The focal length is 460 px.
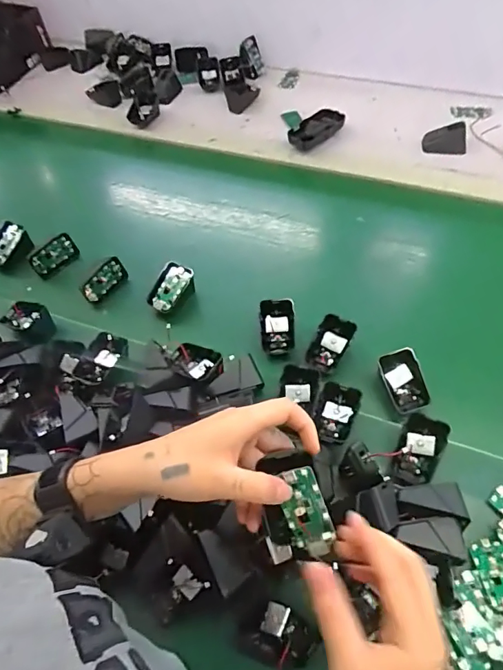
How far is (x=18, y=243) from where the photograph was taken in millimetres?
708

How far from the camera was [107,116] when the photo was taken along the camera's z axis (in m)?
0.935

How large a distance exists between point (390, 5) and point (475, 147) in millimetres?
466

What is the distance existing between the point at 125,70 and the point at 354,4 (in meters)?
0.514

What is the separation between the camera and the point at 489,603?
0.401m

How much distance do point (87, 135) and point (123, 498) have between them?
2.650 ft

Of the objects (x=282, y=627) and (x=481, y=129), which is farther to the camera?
(x=481, y=129)

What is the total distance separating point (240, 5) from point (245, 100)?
26.0 cm

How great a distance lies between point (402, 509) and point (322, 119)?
0.661 metres

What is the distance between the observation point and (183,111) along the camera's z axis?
920 mm

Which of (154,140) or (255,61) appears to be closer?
(154,140)

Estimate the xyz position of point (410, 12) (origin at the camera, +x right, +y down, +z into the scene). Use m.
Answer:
(0.351, -0.712, 1.031)

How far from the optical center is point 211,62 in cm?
94.1

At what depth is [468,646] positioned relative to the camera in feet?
1.254

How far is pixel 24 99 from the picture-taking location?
1001 mm

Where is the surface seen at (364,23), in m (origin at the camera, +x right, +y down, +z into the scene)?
(0.254, -0.697, 1.044)

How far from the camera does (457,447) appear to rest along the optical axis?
0.498 metres

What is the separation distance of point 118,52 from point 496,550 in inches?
45.75

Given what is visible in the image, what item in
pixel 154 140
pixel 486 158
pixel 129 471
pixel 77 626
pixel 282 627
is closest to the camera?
pixel 77 626

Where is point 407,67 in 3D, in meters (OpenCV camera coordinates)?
(0.386, -0.662, 1.150)

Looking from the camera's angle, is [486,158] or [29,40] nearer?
[486,158]

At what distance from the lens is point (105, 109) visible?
0.947 m

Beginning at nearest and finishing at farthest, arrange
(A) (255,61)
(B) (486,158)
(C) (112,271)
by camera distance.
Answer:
1. (C) (112,271)
2. (B) (486,158)
3. (A) (255,61)
